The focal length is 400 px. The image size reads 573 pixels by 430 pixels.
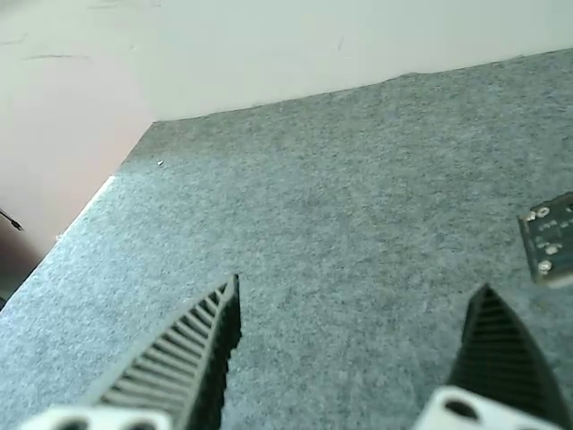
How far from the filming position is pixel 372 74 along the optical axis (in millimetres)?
462

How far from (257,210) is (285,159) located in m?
0.074

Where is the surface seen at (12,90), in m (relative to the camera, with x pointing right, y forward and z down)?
(-0.432, 0.643, -0.200)

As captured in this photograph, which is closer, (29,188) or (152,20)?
(152,20)

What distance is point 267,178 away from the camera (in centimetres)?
40.2

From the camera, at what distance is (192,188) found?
439 mm

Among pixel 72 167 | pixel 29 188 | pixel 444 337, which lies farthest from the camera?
pixel 29 188

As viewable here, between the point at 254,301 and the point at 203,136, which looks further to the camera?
the point at 203,136

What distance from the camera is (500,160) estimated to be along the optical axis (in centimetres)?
31.0

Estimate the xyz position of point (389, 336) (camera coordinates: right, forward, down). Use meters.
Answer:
(0.063, 0.244, 0.072)

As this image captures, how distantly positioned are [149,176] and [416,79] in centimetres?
32.7

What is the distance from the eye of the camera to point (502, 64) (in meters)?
0.398

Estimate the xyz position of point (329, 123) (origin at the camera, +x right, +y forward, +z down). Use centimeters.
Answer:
(4.8, 43.5, -10.0)

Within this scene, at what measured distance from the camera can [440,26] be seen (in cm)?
40.9

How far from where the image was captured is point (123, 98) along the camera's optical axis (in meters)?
0.592

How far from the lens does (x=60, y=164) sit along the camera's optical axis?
74.4cm

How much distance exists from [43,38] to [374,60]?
452 millimetres

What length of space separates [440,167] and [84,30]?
1.587 feet

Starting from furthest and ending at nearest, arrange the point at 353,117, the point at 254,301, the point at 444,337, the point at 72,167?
the point at 72,167 > the point at 353,117 > the point at 254,301 > the point at 444,337

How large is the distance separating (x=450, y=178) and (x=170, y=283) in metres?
0.245

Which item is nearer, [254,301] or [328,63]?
[254,301]

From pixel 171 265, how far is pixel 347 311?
0.172 meters

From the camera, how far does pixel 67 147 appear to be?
27.66 inches
